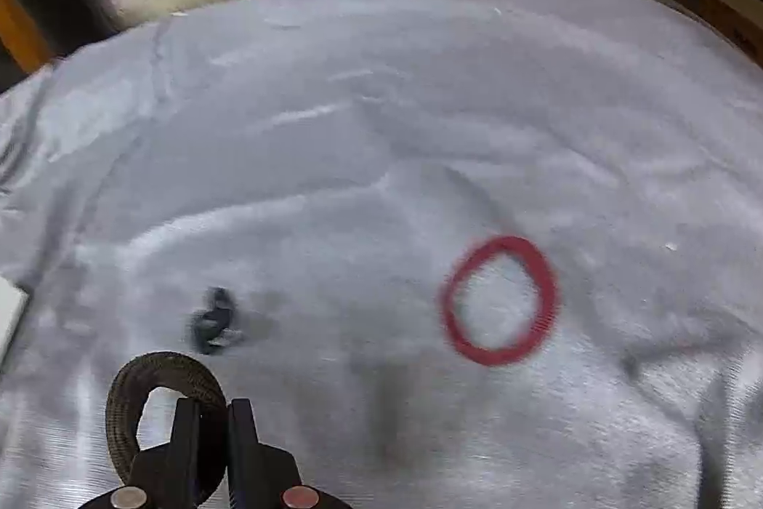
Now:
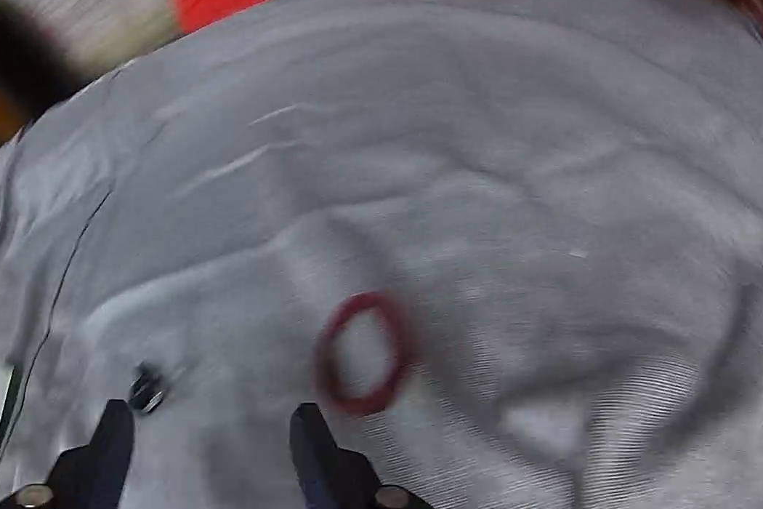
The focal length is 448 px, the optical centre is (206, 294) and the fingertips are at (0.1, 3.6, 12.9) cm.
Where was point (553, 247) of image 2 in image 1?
[653, 236]
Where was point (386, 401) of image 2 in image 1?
[529, 351]
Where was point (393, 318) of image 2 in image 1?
[537, 266]
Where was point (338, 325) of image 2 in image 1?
[468, 267]
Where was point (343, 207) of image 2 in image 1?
[445, 161]
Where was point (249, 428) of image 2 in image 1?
[353, 374]
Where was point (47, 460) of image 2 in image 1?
[63, 402]
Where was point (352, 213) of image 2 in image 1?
[458, 167]
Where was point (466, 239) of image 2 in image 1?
[579, 212]
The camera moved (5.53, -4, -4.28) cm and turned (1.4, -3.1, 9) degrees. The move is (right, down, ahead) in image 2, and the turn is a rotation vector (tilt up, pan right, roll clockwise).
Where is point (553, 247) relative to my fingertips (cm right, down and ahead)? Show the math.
Match in image 1: (653, 236)
Lens distortion: too large to triangulate
Depth ≈ 17.1 cm
Right of the camera ≈ 17.1 cm
Down from the camera ≈ -2.3 cm
From the fingertips = (right, down, depth) - fingertips = (17.1, -2.3, 17.1) - (0.1, 3.6, 12.9) = (17.0, -5.9, 4.2) cm
Would the fingertips close on that exact spot? no
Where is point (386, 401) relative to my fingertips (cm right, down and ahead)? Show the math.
Match in image 1: (529, 351)
Lens distortion: too large to triangulate
Depth ≈ 17.9 cm
Right of the camera ≈ 7.8 cm
Down from the camera ≈ 4.6 cm
From the fingertips = (right, down, depth) - fingertips = (7.8, 4.6, 17.9) - (0.1, 3.6, 12.9) = (7.7, 1.0, 5.0) cm
Would the fingertips close on that exact spot? no
